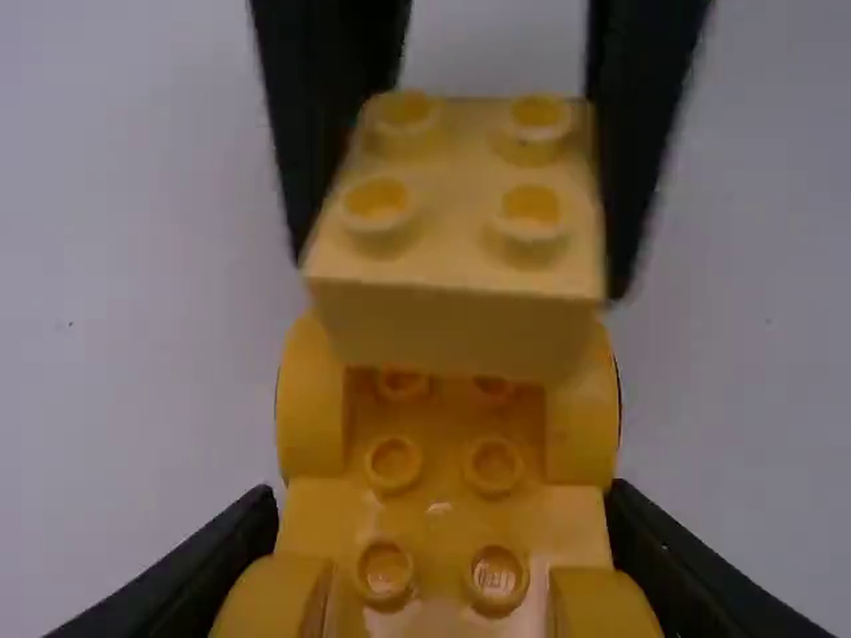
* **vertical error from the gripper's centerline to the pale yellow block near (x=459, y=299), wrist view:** 4.9 centimetres up
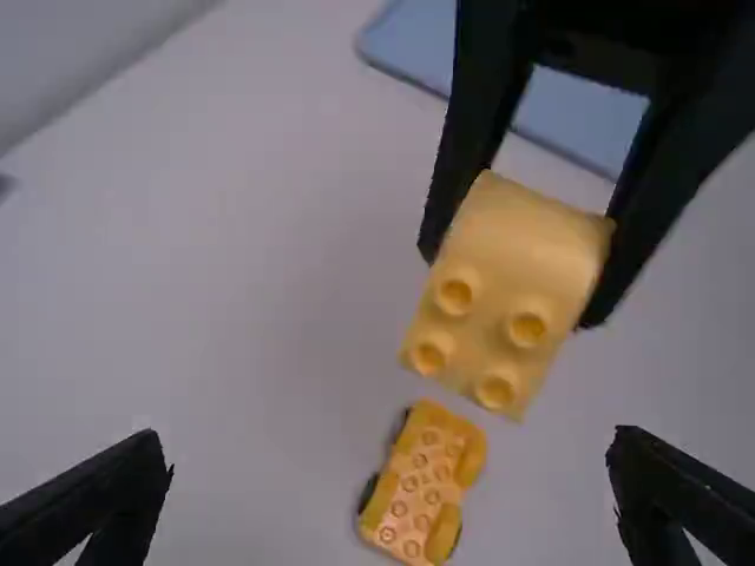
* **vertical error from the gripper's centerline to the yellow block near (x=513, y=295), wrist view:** 3.0 centimetres up
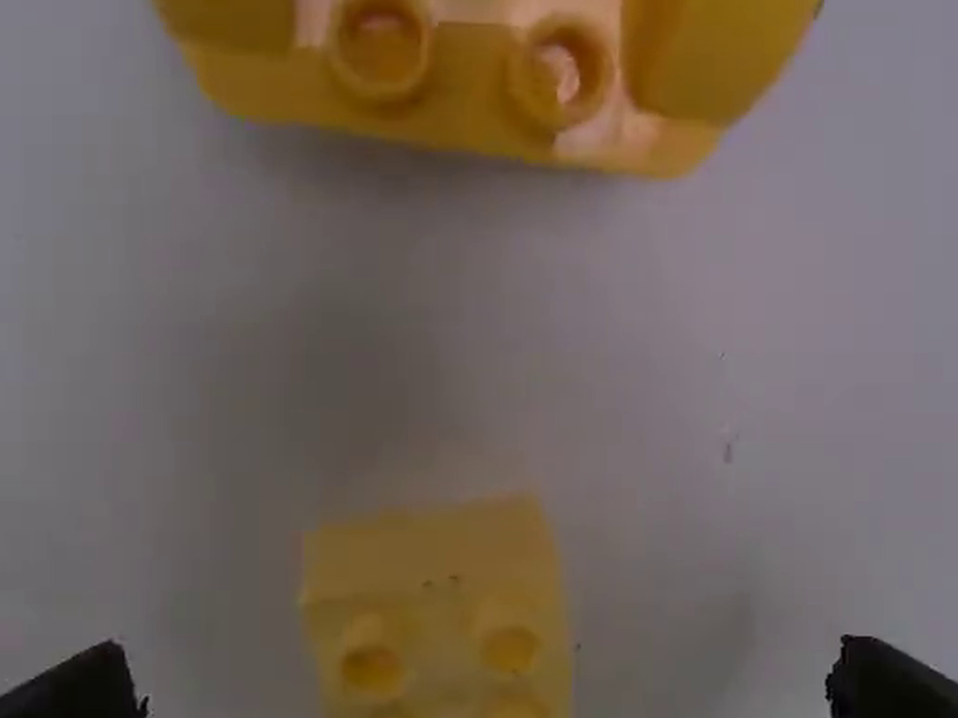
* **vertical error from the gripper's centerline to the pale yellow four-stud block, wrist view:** 0.7 centimetres up
